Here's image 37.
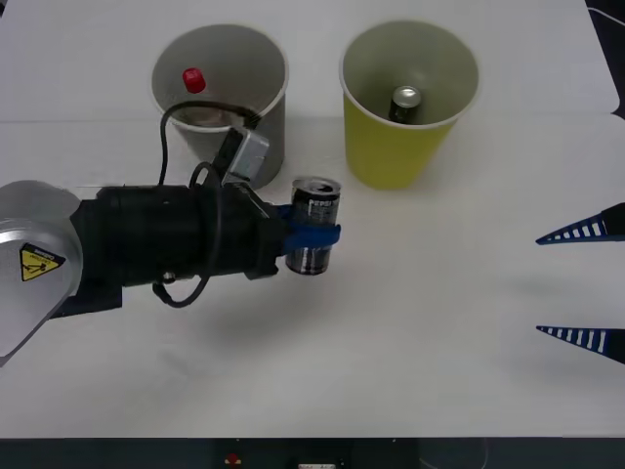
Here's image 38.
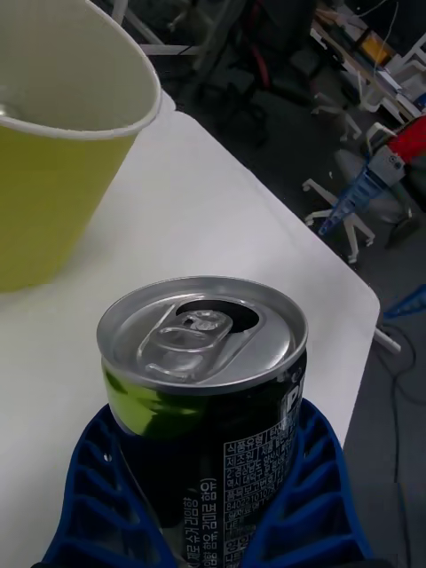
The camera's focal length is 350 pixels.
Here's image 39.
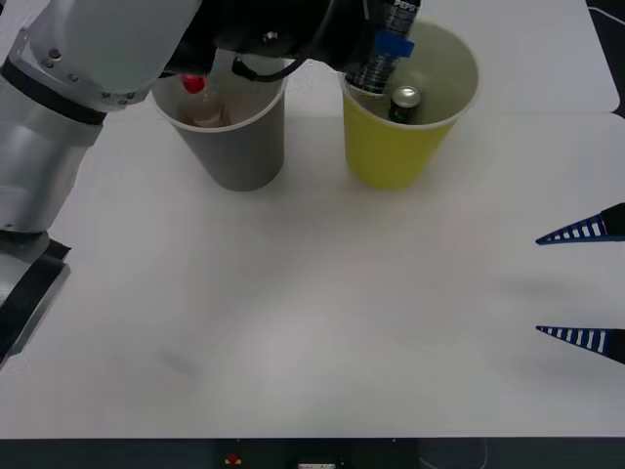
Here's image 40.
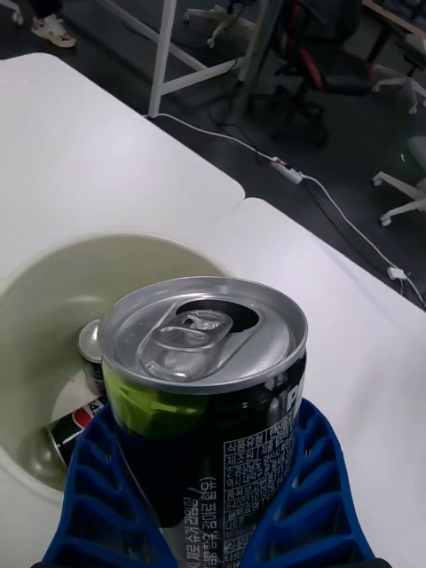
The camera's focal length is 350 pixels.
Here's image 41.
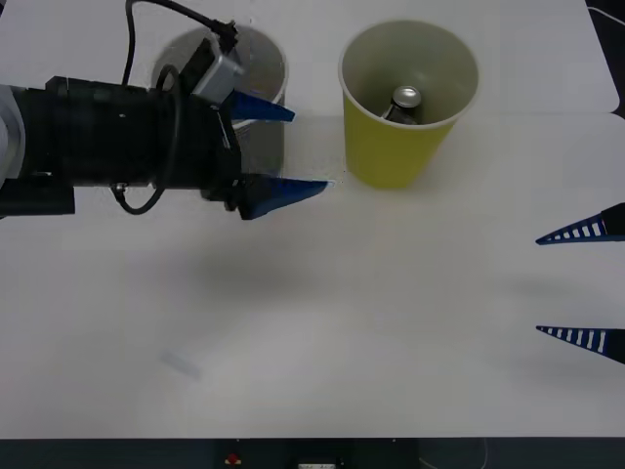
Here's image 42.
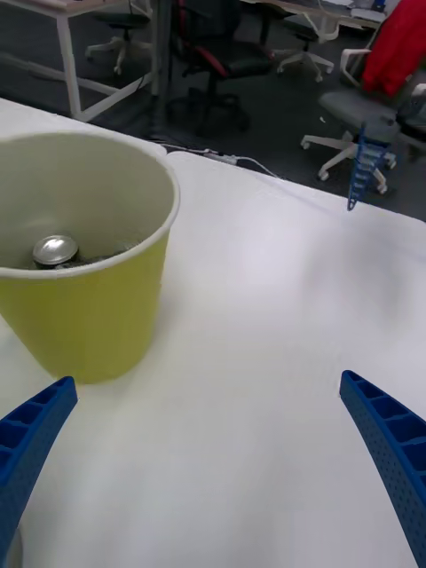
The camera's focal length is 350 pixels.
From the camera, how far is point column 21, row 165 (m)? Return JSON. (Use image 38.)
{"result_m": 0.22}
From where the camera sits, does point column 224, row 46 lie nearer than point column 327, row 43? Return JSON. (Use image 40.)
{"result": false}
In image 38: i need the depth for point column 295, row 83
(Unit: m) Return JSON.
{"result_m": 2.18}
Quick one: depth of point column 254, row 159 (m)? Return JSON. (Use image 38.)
{"result_m": 2.48}
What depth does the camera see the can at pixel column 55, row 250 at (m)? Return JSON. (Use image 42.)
{"result_m": 0.41}
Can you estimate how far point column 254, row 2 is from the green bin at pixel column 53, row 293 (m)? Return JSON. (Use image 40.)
{"result_m": 3.35}
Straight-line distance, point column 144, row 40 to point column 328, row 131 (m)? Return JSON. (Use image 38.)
{"result_m": 1.99}
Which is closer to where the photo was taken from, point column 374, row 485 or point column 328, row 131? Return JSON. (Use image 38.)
{"result": "point column 374, row 485"}
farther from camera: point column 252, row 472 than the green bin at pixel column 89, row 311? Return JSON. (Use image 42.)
{"result": true}
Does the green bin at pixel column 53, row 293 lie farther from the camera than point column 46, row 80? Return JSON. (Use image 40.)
{"result": false}
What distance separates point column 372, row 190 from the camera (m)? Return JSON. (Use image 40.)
{"result_m": 2.34}
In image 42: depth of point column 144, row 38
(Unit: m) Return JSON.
{"result_m": 3.33}
